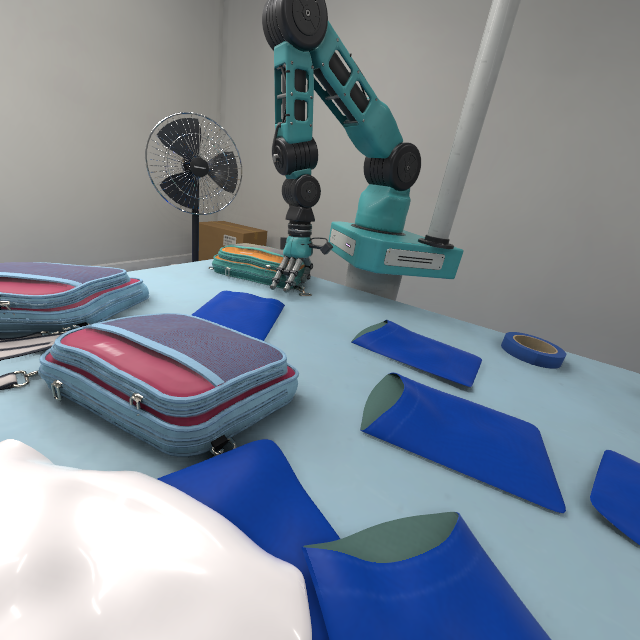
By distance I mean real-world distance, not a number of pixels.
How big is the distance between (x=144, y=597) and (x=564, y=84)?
2990mm

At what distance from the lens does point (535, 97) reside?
2110mm

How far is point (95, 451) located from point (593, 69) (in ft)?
9.888

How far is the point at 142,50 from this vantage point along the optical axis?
2.490 m

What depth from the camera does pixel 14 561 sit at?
18.1cm

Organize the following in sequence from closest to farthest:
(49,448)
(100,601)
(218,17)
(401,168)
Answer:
(100,601), (49,448), (401,168), (218,17)

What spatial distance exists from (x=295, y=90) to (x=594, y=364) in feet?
2.749

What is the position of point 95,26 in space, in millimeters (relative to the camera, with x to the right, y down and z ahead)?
(-1556, -2034, 2197)

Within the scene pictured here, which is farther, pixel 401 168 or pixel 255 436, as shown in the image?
pixel 401 168

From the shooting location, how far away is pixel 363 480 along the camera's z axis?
31.0 cm

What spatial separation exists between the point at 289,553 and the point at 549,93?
9.529ft

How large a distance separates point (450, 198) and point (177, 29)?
325.9cm

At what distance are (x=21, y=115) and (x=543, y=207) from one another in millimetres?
3527

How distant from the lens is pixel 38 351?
413 millimetres

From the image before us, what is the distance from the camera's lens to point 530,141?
7.164 feet

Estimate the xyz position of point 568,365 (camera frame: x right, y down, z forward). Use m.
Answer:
(0.507, 0.093, 0.647)

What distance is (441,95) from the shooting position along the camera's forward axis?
235.1 cm

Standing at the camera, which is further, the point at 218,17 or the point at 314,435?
the point at 218,17

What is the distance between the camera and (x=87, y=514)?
0.199 m

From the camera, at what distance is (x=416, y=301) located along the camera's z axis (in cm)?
285.8

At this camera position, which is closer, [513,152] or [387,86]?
[513,152]

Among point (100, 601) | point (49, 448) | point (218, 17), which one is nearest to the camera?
point (100, 601)

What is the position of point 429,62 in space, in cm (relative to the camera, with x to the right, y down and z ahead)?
(80.5, -189.3, 233.0)
